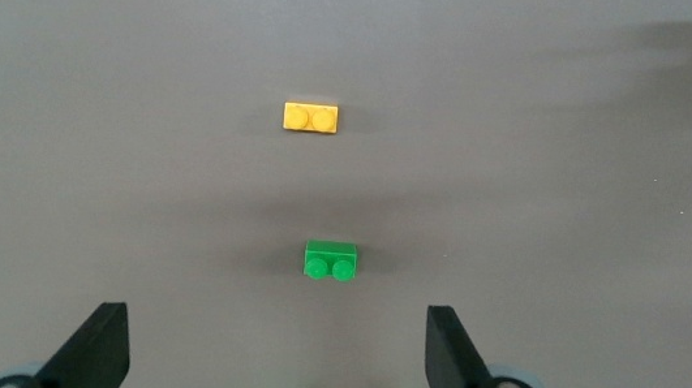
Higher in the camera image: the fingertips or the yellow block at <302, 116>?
the yellow block at <302, 116>

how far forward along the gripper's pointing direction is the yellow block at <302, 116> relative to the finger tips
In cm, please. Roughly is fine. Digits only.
43

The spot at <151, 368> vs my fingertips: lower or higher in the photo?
lower

